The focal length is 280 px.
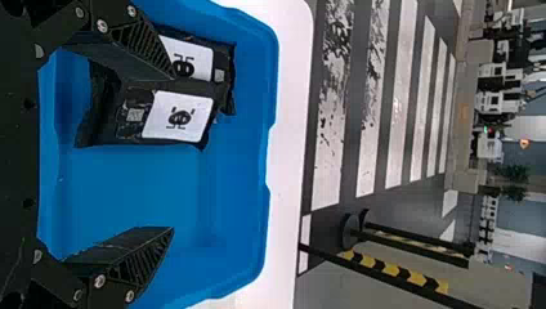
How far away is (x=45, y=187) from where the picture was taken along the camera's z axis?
196 millimetres

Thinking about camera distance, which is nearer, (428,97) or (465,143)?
(428,97)

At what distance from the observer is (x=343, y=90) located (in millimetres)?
2176

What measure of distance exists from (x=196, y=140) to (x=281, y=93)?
0.20 m

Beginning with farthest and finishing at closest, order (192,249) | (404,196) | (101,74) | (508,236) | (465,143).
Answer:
(508,236)
(465,143)
(404,196)
(192,249)
(101,74)

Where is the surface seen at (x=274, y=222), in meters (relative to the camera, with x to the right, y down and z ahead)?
(0.003, 0.121, 0.492)

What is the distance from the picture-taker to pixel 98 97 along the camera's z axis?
24.4 cm

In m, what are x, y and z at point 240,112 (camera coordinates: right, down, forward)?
(-0.044, -0.054, 0.368)

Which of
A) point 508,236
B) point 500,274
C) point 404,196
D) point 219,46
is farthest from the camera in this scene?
point 508,236

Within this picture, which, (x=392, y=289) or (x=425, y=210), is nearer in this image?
(x=392, y=289)

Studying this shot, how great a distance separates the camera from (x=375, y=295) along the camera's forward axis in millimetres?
2242

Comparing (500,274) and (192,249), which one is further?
(500,274)

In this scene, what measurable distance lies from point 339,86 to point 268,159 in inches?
71.46

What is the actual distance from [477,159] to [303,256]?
25.478ft

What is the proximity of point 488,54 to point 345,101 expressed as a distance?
5015 millimetres

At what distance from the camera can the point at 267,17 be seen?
1.418ft

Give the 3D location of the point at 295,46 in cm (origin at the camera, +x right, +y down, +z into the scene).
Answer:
(3.9, -18.9, 49.3)

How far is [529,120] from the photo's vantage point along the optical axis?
9.09m

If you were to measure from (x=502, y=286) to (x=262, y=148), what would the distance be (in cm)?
252.4

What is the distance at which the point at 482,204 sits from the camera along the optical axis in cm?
1009.9

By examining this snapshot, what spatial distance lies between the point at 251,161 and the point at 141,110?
5.83 inches

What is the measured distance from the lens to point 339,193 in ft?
7.52

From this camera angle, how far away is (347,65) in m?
2.18
